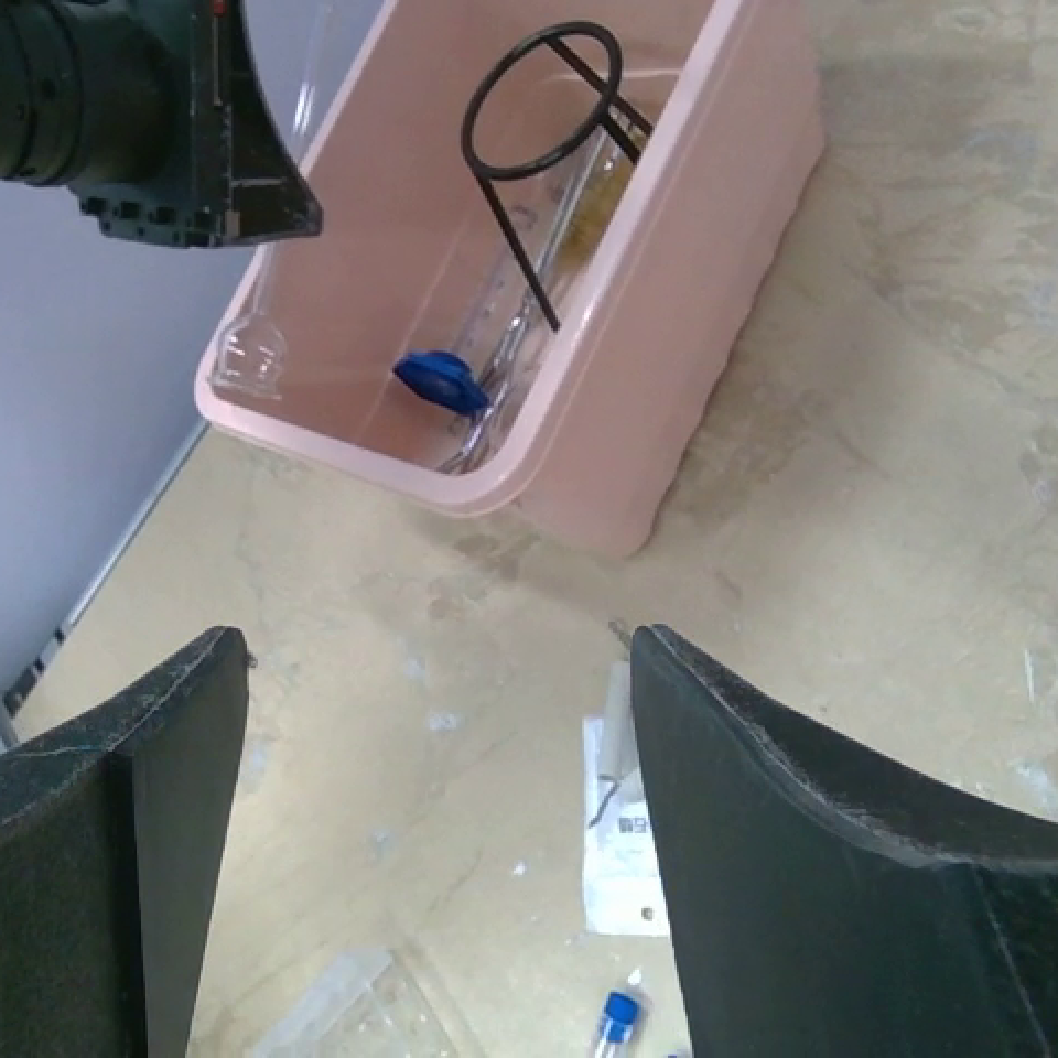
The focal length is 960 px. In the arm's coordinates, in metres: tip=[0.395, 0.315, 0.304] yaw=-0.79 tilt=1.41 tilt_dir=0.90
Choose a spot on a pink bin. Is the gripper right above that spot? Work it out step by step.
Pink bin: at (380, 281)
Where the gripper would land: (876, 868)
Gap right in the image ≈ -0.176 m
Gap up in the image ≈ 0.310 m
Image right, in the arm's axes = (cos(yaw), sin(yaw)) = (cos(-0.79), sin(-0.79)) = (0.704, -0.710)
Image up, in the arm's axes = (-sin(yaw), cos(yaw)) = (0.710, 0.704)
Move = gap right * image right + gap up * image up = -0.176 * (0.704, -0.710) + 0.310 * (0.710, 0.704) = (0.096, 0.343) m
Target = tip + move = (0.395, 0.315) + (0.096, 0.343) = (0.491, 0.658) m
Distance to move = sqrt(0.096^2 + 0.343^2) = 0.356 m
Lined up (within 0.02 m)? 0.356 >= 0.02, so no
